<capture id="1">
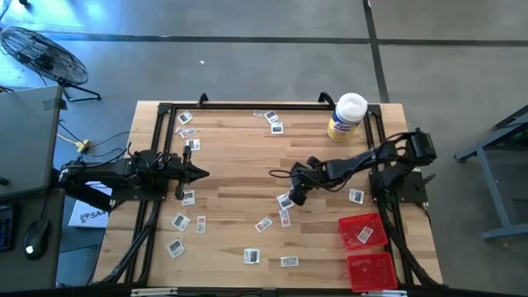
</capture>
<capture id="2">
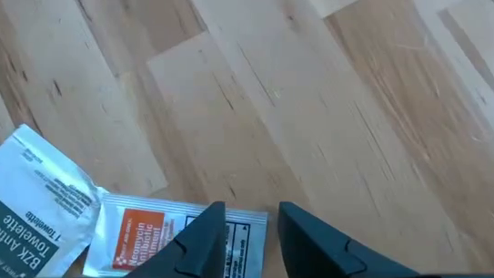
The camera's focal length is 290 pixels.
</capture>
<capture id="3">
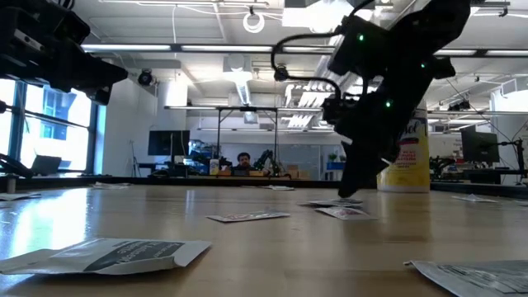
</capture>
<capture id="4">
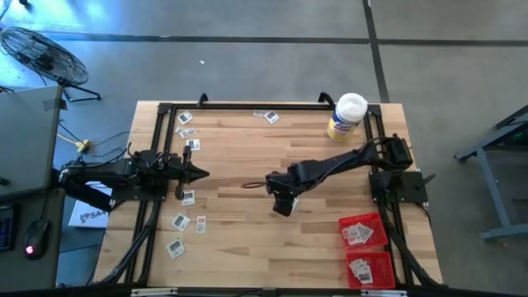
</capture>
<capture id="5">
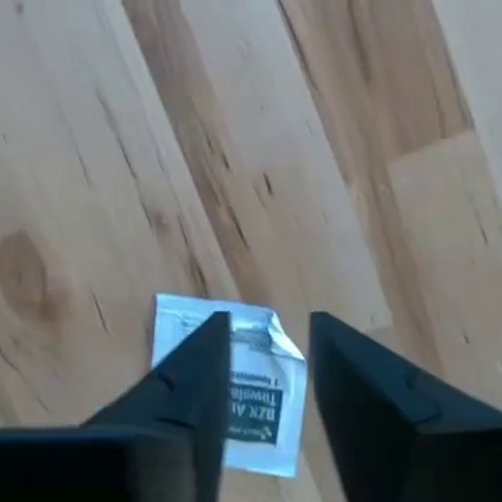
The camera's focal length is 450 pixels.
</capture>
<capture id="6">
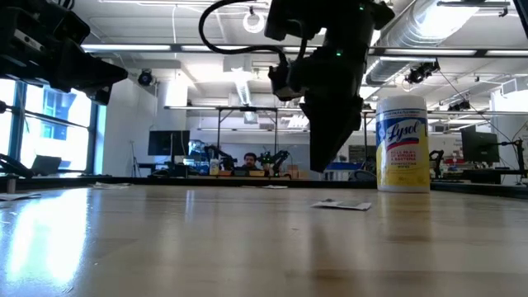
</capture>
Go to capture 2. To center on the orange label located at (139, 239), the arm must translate left.
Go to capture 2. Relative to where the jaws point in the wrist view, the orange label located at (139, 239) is 0.4 centimeters down.
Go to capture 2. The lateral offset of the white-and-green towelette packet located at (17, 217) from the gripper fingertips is 8.4 centimeters to the left.
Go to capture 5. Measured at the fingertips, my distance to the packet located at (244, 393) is 4.8 centimeters.
